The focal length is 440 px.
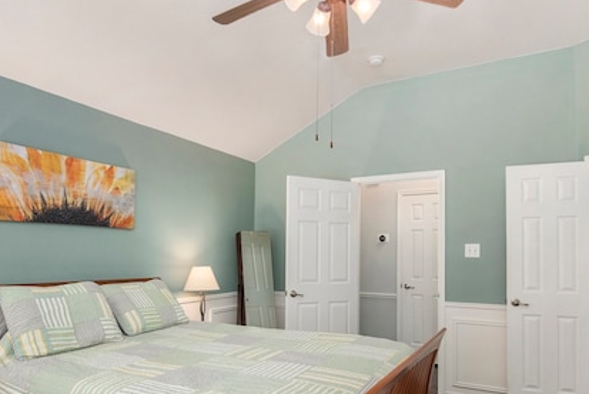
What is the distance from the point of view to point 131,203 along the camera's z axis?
11.7 feet

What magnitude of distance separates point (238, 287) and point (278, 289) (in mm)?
472

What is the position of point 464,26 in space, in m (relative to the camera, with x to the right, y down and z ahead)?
(1.31, -1.30, 3.59)

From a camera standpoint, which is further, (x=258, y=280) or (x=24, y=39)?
(x=258, y=280)

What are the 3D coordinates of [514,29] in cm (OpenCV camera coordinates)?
(171, -129, 363)

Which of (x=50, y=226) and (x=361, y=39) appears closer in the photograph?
(x=50, y=226)

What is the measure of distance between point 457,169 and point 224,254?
8.01 feet

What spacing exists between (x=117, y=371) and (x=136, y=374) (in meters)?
0.11

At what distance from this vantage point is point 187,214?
4181 millimetres

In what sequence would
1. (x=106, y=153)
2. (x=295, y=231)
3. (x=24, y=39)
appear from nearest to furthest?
(x=24, y=39) → (x=106, y=153) → (x=295, y=231)

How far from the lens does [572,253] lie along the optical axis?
11.5 ft

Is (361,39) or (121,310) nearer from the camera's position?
(121,310)

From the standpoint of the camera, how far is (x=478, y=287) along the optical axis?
393 cm

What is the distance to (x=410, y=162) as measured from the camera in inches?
173

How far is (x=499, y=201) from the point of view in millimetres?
3947

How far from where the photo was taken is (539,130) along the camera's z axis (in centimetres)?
392

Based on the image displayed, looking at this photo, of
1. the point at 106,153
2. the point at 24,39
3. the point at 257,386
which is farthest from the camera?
the point at 106,153

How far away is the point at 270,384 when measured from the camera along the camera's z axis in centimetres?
174

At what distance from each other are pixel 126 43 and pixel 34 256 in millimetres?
1551

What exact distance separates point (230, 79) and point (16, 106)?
1630mm

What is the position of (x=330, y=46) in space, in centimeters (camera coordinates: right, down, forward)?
(20, -84, 257)

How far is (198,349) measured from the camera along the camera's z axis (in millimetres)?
2404

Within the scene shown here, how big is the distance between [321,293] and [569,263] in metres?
2.08
